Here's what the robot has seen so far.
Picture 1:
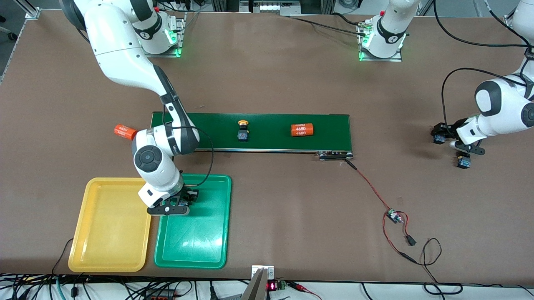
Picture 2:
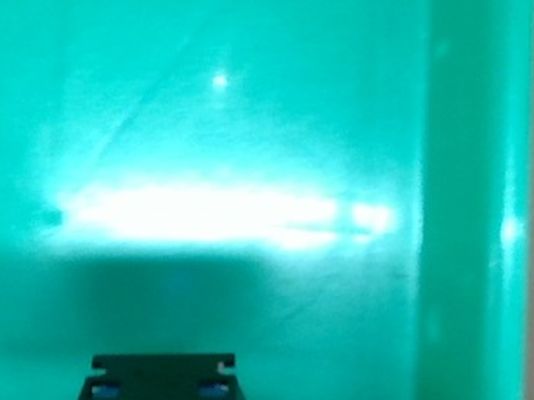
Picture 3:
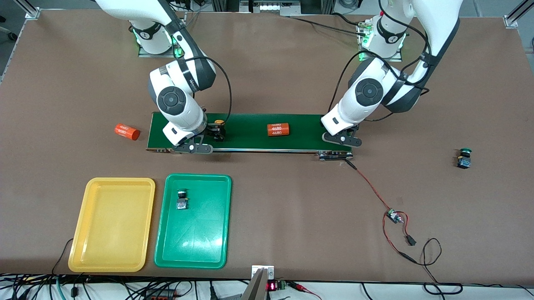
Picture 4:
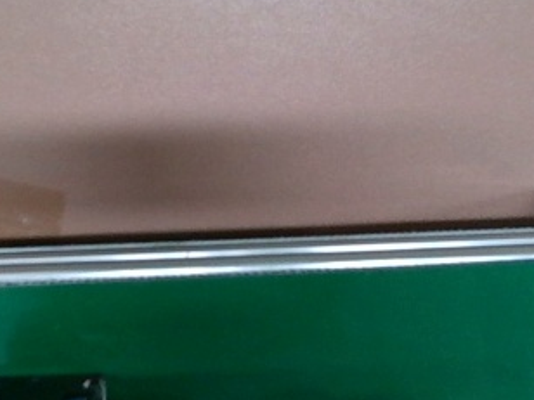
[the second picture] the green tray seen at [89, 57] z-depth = 193 mm
